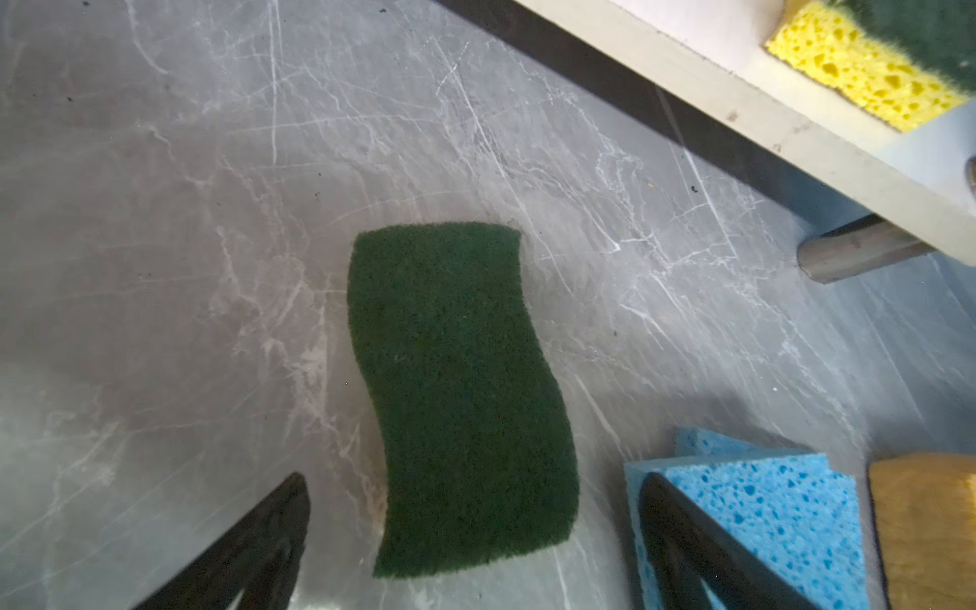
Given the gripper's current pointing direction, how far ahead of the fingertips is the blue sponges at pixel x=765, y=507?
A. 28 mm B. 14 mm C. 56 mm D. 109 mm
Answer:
B. 14 mm
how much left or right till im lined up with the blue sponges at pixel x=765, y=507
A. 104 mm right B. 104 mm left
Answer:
A. 104 mm right
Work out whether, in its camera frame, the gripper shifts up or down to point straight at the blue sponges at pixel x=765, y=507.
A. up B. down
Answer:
B. down
